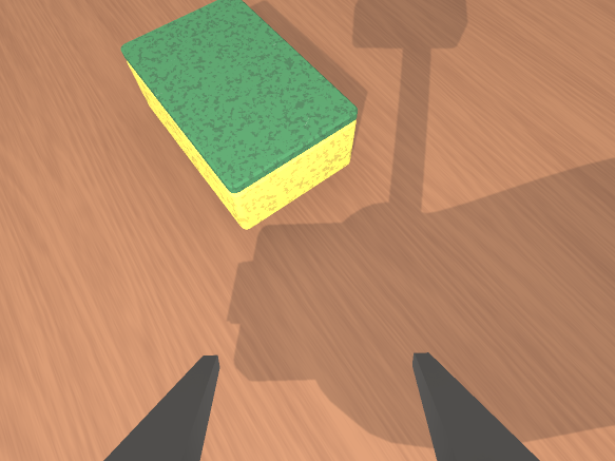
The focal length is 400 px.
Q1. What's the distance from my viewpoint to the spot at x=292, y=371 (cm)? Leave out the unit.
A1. 16.5

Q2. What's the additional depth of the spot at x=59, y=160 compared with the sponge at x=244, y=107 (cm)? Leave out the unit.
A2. 3.8

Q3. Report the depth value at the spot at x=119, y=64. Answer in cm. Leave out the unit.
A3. 24.4

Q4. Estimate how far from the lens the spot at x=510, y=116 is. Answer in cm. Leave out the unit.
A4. 22.4

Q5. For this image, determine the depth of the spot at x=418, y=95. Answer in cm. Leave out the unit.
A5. 23.1

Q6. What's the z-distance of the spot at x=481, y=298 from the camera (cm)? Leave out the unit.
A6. 17.8

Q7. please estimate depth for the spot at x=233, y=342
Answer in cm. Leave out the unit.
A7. 17.0

